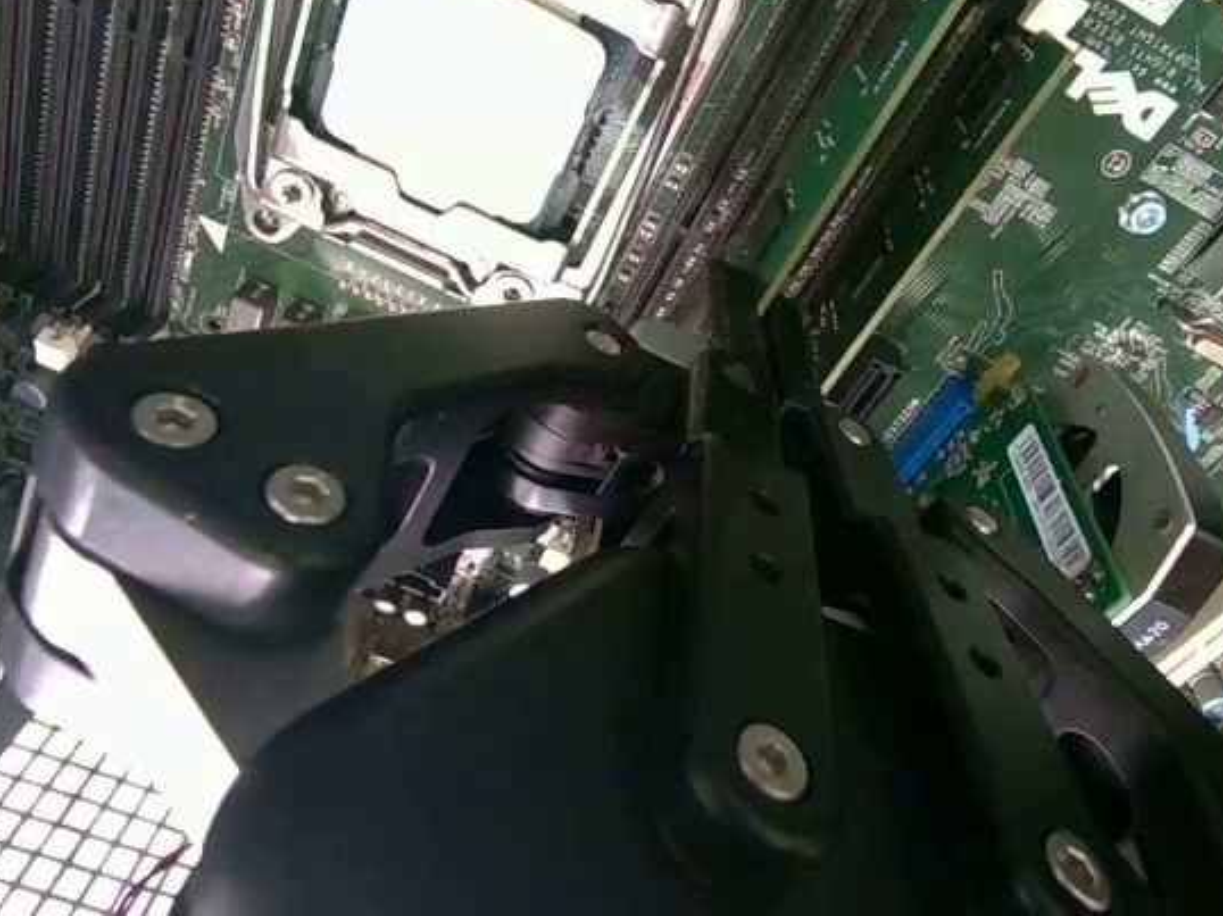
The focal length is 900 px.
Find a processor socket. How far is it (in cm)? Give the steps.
Position in the image: (489, 53)
Edges: (262, 26), (700, 99)
Apparent size = sqrt((700 - 262)**2 + (99 - 26)**2) = 444 px
Actual size ~ 7.8 cm
Distance = focal length * actual size / apparent size = 900 * 7.8 / 444 = 15.8 cm
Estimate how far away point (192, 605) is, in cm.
6.8
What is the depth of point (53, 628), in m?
0.075
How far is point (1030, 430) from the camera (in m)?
0.158
